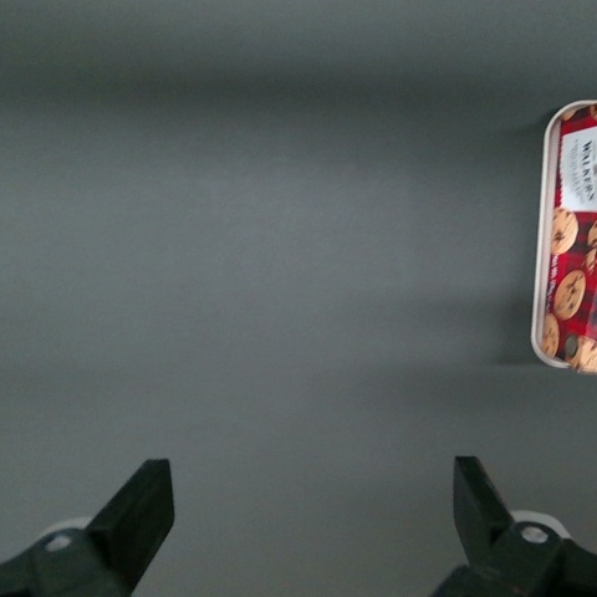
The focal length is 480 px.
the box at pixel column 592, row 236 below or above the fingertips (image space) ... above
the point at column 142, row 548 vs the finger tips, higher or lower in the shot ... lower
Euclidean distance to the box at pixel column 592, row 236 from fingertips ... 38 cm
